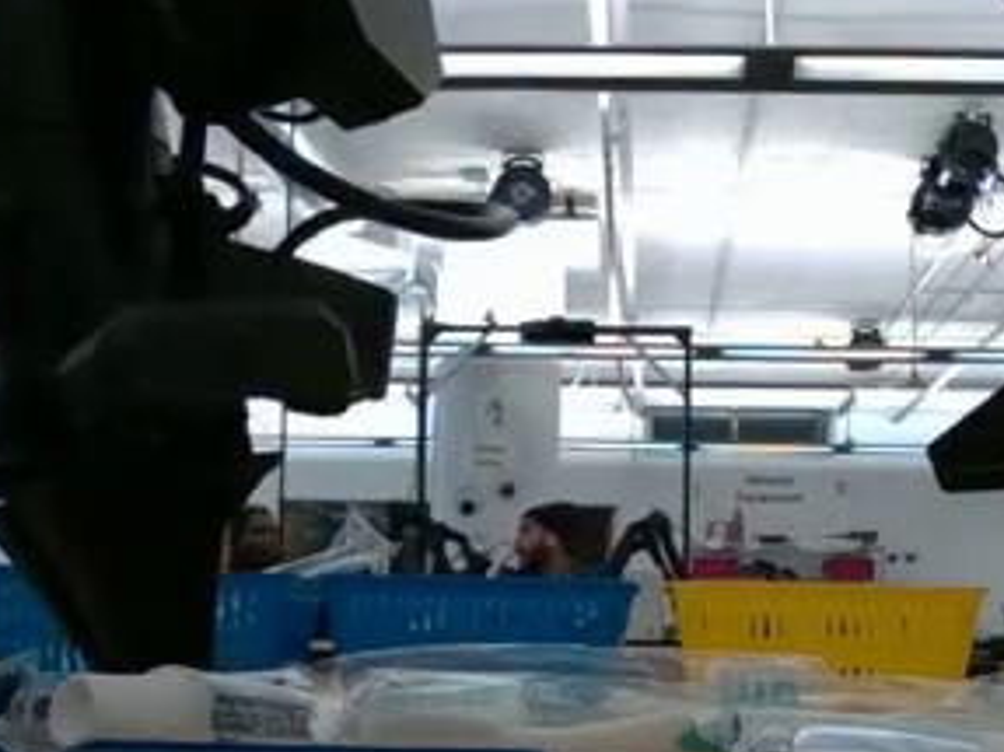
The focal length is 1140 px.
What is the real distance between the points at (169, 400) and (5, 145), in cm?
10.3
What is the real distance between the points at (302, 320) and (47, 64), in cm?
10.5
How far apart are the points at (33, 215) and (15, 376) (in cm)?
4.0
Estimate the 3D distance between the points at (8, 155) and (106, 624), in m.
0.116
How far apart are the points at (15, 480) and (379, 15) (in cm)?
15.8
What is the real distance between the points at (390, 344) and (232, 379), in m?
0.106
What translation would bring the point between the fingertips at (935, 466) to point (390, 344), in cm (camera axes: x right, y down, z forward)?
-18.7, -3.3, -9.3
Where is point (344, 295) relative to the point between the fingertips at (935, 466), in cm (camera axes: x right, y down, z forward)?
-19.7, -4.6, -10.3
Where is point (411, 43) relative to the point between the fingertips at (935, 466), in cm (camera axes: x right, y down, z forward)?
-17.1, -10.2, -14.4
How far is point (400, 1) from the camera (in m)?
0.285
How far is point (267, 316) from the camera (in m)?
0.240
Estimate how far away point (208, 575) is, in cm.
29.8
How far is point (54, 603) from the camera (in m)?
0.303
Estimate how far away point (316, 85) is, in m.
0.282
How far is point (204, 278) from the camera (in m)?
0.298
